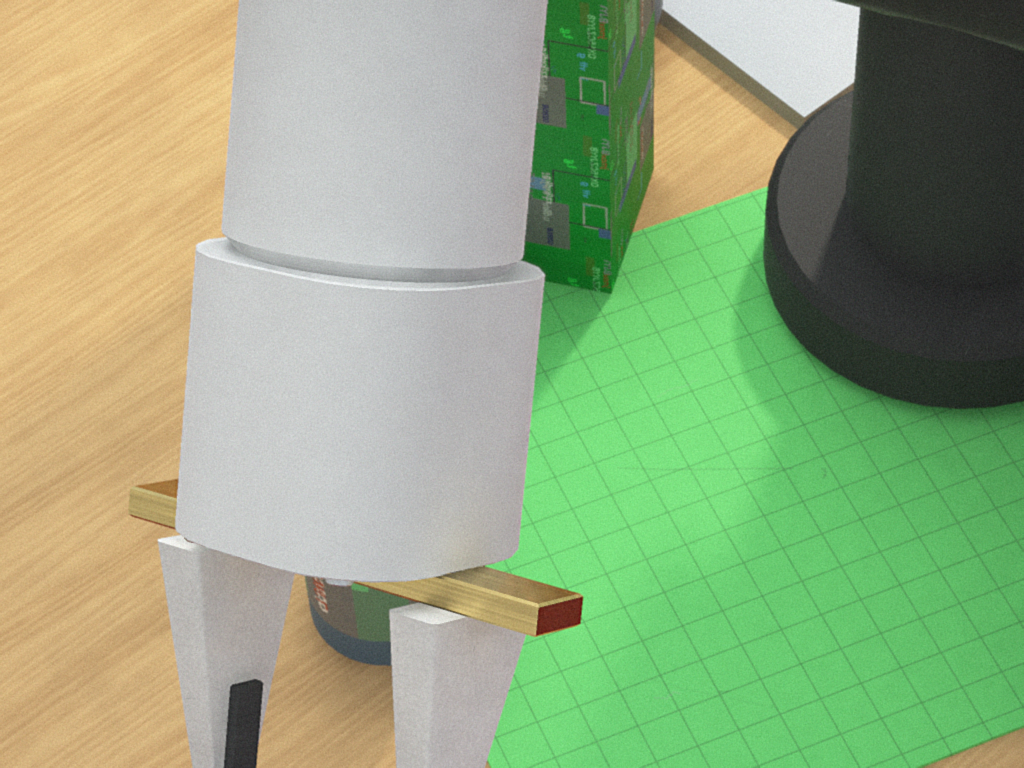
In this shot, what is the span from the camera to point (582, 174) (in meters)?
1.069

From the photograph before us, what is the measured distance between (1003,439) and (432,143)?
585mm

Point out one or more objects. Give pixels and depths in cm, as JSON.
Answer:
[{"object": "tile", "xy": [774, 47], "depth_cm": 118.1}]

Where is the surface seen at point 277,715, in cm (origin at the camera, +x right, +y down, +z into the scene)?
(-7.8, 11.0, 101.6)

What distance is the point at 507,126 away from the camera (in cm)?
53.0

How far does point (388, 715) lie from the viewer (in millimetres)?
1014

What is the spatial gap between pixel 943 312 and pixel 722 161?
132mm

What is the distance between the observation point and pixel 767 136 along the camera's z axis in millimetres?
1165

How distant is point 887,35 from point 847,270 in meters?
0.109

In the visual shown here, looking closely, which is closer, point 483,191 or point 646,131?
point 483,191

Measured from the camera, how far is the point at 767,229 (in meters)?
1.096

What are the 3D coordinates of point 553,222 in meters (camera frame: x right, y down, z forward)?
(0.015, -0.058, 1.094)

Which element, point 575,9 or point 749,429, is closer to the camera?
point 575,9

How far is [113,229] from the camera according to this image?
1.148m

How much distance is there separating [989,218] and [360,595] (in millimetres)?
249

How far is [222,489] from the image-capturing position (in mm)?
539

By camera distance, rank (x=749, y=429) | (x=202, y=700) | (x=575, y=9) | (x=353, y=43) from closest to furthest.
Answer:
(x=353, y=43) → (x=202, y=700) → (x=575, y=9) → (x=749, y=429)

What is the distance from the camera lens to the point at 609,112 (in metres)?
1.041
